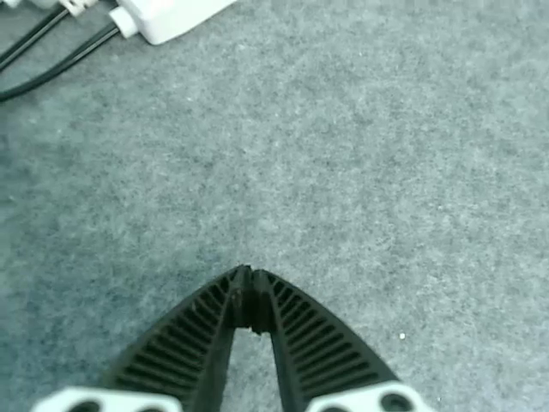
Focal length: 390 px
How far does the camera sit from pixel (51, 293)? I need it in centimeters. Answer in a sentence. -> The z-distance from the camera to pixel (51, 293) is 13.1 centimetres.
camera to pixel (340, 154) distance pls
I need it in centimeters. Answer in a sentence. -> The camera is separated from pixel (340, 154) by 15.7 centimetres.
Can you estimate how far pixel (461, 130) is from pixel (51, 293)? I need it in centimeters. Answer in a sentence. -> The distance from pixel (51, 293) to pixel (461, 130) is 17.1 centimetres.
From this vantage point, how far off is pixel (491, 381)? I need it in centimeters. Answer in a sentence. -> Pixel (491, 381) has a depth from the camera of 14.0 centimetres.
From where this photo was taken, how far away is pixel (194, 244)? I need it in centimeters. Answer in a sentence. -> From the lens, pixel (194, 244) is about 14.1 centimetres away.
